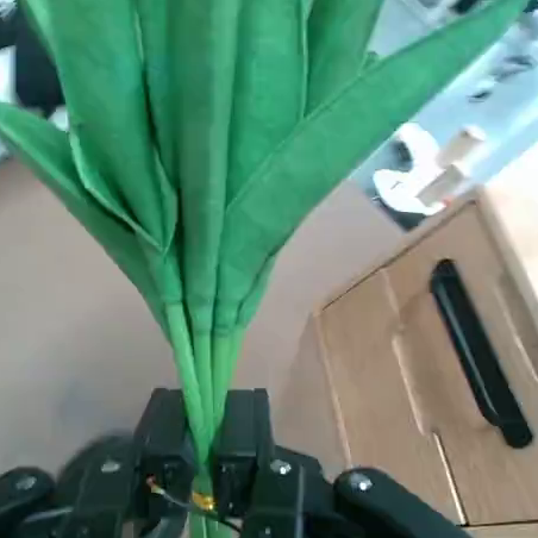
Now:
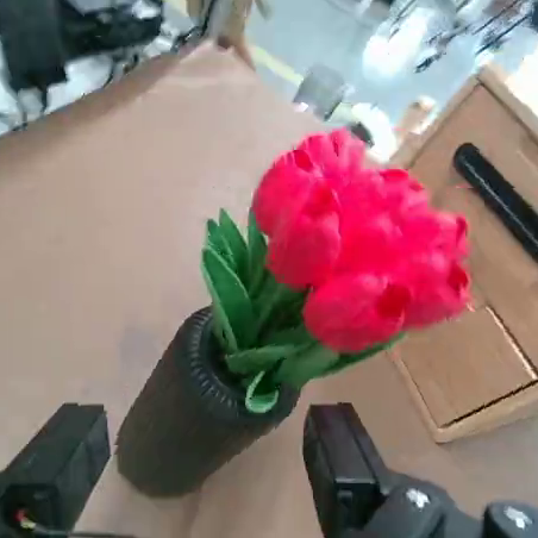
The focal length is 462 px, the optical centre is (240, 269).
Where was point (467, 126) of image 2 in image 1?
[452, 242]
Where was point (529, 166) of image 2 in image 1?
[500, 305]
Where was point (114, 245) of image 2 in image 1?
[79, 295]
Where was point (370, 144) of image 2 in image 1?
[409, 167]
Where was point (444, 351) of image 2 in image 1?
[387, 458]
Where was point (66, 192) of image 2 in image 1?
[42, 231]
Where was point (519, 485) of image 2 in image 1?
out of view
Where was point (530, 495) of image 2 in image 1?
out of view
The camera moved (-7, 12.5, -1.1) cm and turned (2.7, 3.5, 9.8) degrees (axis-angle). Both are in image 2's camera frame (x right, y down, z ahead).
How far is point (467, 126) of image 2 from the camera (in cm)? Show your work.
Match in image 1: (452, 242)
Lens distortion: small
Corrected for the turn = (452, 242) rotated by (-2.7, -3.5, -9.8) degrees = (413, 232)
Shift in y = 232 - 126 = 106 px
Pixels from centre = 232 - 269 = -37 px
Depth = (focal length * move down - pixels from centre * move ahead) / shift = (462 * 12.5 - (-37) * (-1.1)) / 106 = (5775 - 40.7) / 106 = 5734.3 / 106 = 54.1 cm
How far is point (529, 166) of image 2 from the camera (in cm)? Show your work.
Match in image 1: (500, 305)
Lens distortion: small
Corrected for the turn = (500, 305) rotated by (-2.7, -3.5, -9.8) degrees = (469, 284)
Shift in y = 284 - 166 = 118 px
Pixels from centre = 284 - 269 = 15 px
Depth = (focal length * move down - pixels from centre * move ahead) / shift = (462 * 12.5 - 15 * (-1.1)) / 118 = (5775 - (-16.5)) / 118 = 5791.5 / 118 = 49.1 cm
